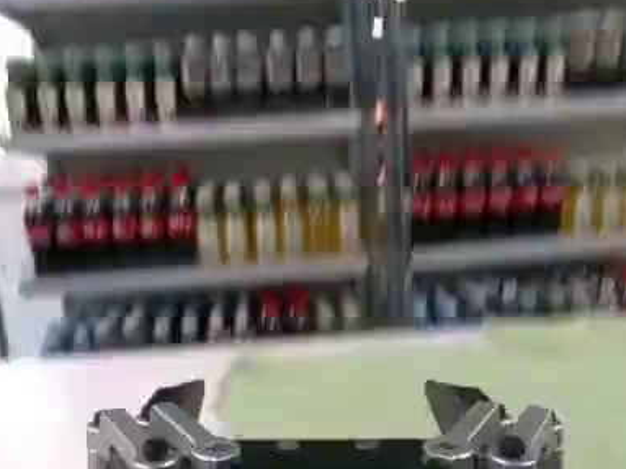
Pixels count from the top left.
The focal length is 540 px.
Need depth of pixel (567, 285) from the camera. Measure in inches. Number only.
54.3
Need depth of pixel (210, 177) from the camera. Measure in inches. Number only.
51.0
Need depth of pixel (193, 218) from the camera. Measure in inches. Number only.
47.5
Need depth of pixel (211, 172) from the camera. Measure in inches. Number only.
51.2
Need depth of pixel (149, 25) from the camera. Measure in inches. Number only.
49.1
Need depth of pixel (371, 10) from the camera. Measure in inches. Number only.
49.6
